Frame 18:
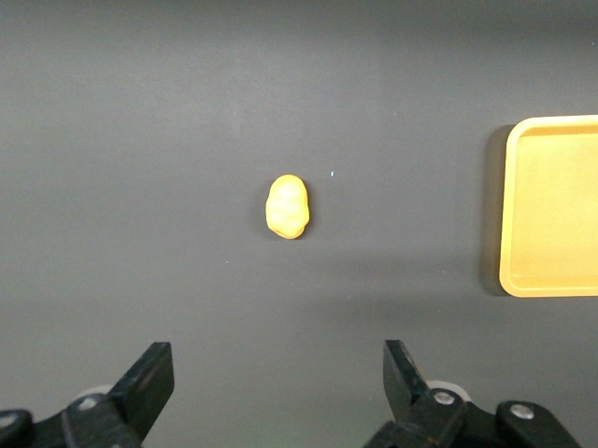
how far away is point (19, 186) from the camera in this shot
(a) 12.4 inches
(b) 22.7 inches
(b)
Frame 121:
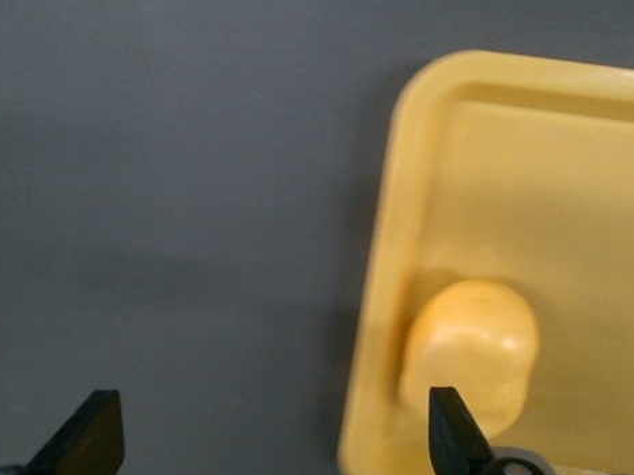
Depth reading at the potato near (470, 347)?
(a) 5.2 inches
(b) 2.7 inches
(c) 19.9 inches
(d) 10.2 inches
(d)
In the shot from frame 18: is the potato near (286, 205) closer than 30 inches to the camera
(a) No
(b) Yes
(b)
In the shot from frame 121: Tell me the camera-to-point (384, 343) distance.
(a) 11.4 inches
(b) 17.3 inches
(a)
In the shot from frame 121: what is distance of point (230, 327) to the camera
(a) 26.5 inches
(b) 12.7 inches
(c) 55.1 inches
(b)
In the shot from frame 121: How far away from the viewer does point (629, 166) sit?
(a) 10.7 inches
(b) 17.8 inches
(a)
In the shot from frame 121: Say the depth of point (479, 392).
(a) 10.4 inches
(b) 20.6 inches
(a)
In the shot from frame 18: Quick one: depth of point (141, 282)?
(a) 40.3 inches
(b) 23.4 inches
(b)
